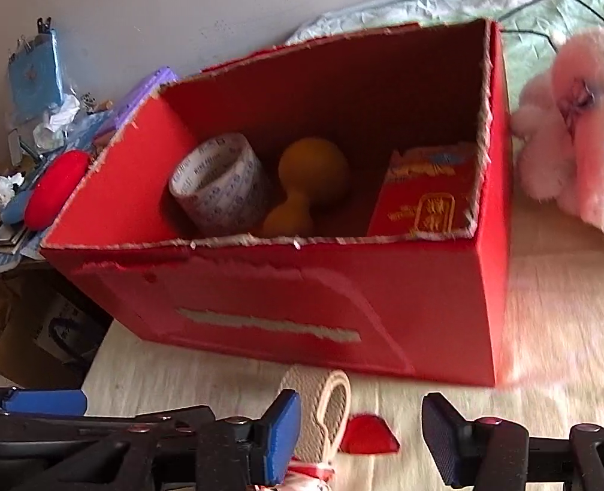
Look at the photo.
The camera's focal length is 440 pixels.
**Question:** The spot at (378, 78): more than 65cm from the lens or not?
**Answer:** No

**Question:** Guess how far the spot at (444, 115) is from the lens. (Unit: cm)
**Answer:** Close to 31.8cm.

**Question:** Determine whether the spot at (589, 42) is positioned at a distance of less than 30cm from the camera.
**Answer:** Yes

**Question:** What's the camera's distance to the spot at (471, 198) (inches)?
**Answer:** Roughly 6.0in.

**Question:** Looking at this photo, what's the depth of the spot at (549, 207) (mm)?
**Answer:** I'd estimate 294mm.

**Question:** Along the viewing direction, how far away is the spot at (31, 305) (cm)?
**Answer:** Around 119.0cm.

